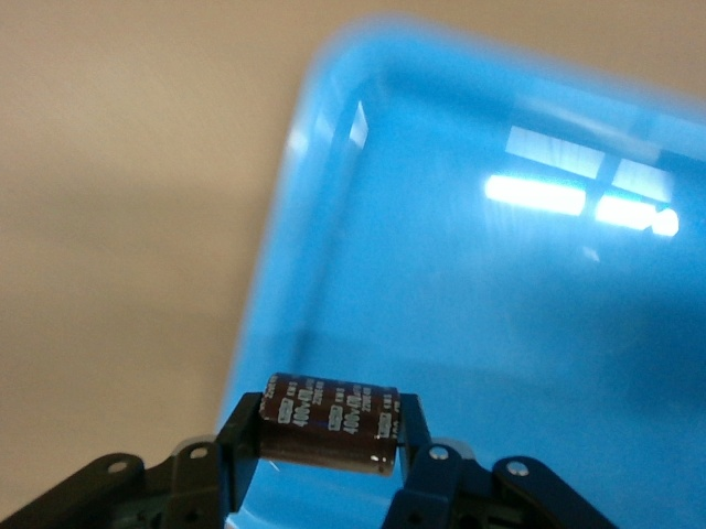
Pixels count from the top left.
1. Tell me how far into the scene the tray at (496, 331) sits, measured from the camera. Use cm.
22.6 centimeters
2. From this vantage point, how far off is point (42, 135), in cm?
22.6 centimeters
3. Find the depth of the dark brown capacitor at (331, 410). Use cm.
13.8 centimeters
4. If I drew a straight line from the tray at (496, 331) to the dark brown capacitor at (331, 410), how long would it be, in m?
0.121 meters
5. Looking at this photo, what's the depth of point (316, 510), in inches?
9.1 inches
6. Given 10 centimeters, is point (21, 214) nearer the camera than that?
no
